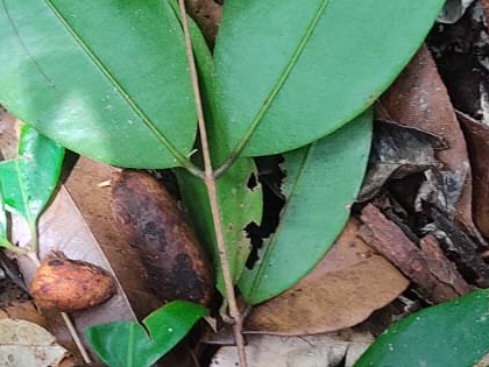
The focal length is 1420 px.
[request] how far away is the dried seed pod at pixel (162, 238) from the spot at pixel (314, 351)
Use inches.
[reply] Estimated: 2.2 in.
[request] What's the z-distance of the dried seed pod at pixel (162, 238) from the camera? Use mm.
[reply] Close to 394 mm.
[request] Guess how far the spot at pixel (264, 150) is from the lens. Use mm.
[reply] The depth is 390 mm.
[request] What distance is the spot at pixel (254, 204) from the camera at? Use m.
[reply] 0.399 m from the camera.
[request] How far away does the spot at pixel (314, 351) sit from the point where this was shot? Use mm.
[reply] Estimated at 405 mm.
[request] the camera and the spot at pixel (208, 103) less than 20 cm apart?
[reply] no
